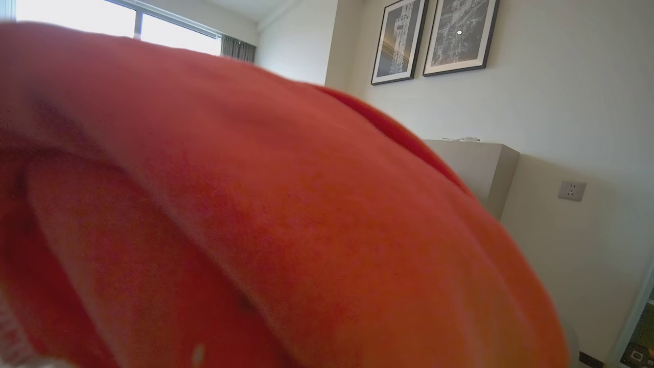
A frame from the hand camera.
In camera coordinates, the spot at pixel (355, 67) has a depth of 2.07 m.
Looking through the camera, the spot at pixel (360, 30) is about 2.06 m away.
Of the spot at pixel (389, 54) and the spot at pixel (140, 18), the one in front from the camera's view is the spot at pixel (389, 54).
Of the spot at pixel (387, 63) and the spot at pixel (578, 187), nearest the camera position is the spot at pixel (578, 187).
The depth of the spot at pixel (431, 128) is 1.49 m.
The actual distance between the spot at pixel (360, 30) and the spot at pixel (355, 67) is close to 0.31 m.
